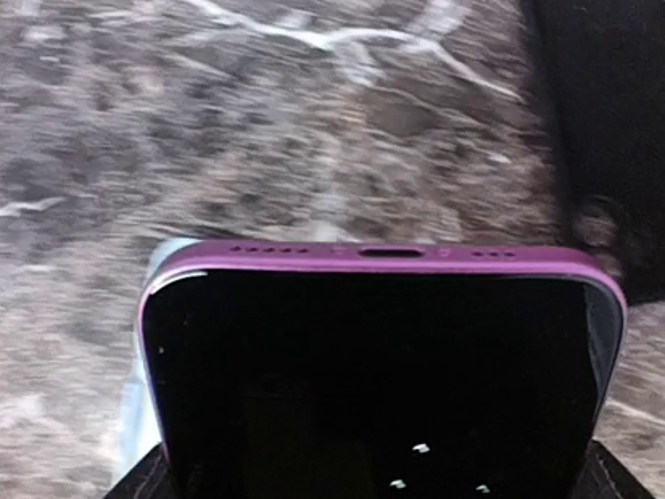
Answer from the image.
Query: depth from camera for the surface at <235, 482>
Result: 8.9 cm
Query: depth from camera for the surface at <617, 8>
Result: 19.5 cm
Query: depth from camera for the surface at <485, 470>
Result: 8.7 cm
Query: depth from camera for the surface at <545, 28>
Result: 20.1 cm
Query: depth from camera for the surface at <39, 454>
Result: 25.6 cm
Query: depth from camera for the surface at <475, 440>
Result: 8.5 cm
